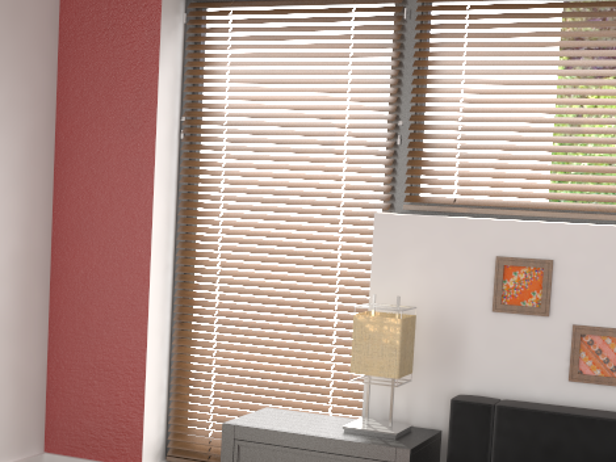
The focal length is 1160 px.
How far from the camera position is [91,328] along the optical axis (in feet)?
16.3

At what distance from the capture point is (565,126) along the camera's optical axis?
4.48 metres

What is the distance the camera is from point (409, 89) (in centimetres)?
467

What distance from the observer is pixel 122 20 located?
490 cm

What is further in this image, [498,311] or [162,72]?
[162,72]

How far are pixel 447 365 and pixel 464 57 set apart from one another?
1184 millimetres

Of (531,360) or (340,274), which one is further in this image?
(340,274)

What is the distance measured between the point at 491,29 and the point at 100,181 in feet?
5.65

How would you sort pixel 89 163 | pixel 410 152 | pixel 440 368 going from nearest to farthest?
1. pixel 440 368
2. pixel 410 152
3. pixel 89 163

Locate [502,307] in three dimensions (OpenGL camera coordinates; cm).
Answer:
(69, -28, -421)

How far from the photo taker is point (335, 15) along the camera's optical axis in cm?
481

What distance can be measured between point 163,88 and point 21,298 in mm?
1067

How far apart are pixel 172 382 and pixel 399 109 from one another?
4.99ft

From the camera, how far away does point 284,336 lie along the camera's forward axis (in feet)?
15.8

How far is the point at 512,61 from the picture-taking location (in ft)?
14.8

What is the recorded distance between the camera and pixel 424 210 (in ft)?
15.1

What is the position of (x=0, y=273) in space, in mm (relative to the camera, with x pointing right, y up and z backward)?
(-1260, -174, -4710)

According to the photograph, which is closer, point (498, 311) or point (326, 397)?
point (498, 311)

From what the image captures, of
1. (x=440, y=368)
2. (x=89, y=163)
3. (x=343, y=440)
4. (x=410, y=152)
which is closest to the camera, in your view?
(x=343, y=440)

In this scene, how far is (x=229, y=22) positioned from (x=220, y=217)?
0.82 meters

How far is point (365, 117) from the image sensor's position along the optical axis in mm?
4700

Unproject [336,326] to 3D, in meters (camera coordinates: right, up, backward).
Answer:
(0.12, -0.39, -4.74)

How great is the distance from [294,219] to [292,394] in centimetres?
73
